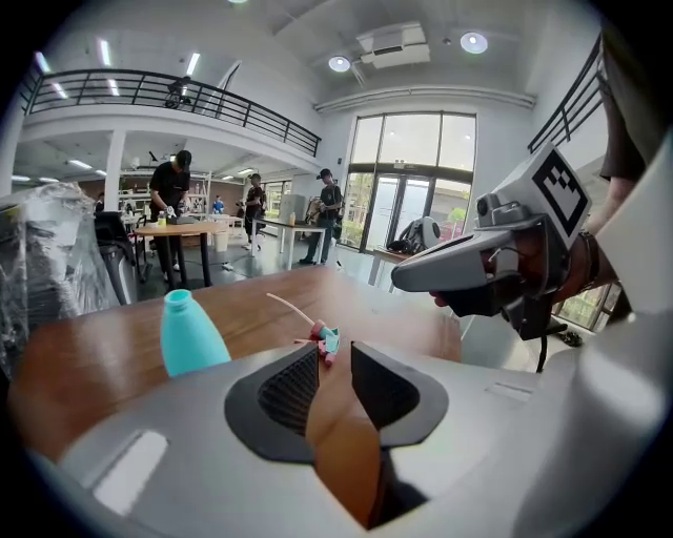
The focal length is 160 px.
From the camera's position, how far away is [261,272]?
225.5 centimetres

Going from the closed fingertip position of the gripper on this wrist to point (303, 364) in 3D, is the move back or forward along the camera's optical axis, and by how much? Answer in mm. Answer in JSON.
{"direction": "back", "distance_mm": 28}

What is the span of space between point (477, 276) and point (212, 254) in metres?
3.42

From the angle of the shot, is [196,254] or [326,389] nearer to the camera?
[326,389]

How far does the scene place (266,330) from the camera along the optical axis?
11.11 inches

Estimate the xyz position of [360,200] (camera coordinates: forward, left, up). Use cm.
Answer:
(450.1, -71.8, 189.7)

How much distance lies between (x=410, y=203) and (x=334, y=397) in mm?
4388

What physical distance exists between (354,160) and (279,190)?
308.0cm

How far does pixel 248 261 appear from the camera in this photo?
8.549ft

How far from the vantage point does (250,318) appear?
0.987 ft

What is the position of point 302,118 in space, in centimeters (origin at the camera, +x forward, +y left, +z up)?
(374.2, 100.9, 440.4)

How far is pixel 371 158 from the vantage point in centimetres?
400.0

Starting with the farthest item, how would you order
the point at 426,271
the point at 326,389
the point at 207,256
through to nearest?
the point at 207,256
the point at 326,389
the point at 426,271

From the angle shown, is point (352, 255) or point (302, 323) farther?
point (352, 255)

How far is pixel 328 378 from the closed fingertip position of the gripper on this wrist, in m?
0.16

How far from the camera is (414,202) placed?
3655mm

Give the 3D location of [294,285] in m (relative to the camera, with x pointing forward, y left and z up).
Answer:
(0.489, 0.128, -0.067)

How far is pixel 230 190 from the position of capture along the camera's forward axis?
17.314ft

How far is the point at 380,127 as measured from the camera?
3666mm

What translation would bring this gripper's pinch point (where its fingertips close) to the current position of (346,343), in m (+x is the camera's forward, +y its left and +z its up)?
(0.181, -0.013, -0.101)

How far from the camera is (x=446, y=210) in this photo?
3228 mm

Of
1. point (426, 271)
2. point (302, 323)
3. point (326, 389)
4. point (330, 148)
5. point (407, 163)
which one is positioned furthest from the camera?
point (330, 148)

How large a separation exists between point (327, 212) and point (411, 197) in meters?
2.51

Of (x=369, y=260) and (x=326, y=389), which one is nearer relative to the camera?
(x=326, y=389)

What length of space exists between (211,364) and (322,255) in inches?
108.05

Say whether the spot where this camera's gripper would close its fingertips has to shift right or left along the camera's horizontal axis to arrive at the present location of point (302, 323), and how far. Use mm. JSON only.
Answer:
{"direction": "left", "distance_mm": 80}

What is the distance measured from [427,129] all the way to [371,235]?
3277 mm
